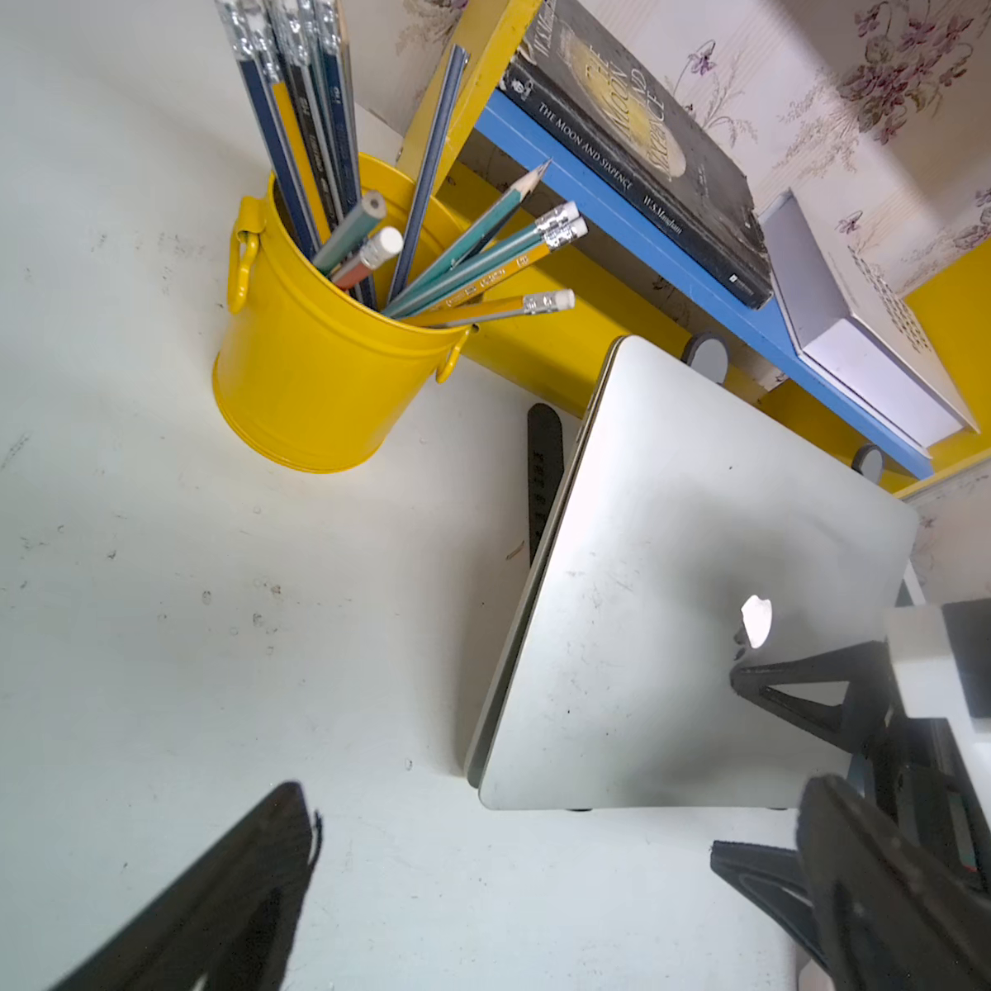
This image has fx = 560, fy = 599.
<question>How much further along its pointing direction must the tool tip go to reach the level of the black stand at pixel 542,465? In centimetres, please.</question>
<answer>30.0 centimetres.</answer>
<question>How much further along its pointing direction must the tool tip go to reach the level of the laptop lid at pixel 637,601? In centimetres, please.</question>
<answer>15.5 centimetres.</answer>
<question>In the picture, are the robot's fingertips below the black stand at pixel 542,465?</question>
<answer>Yes.</answer>
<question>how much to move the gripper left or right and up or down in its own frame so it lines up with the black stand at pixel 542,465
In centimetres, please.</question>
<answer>Left 1.5 centimetres; down 7.7 centimetres.</answer>
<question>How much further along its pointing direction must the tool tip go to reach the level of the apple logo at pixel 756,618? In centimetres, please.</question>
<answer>18.9 centimetres.</answer>
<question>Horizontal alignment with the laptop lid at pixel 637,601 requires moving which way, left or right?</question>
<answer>Right.</answer>
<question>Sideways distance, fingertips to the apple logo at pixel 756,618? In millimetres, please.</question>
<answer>Right 110 millimetres.</answer>
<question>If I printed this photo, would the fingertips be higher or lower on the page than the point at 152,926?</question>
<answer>Higher.</answer>
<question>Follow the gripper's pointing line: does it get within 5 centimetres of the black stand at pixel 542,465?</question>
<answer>No.</answer>
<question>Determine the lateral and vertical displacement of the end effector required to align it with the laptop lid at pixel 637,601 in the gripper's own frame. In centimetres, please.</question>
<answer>Right 3.5 centimetres; down 7.9 centimetres.</answer>
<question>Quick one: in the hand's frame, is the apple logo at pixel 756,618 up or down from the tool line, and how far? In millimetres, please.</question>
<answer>Down 117 millimetres.</answer>
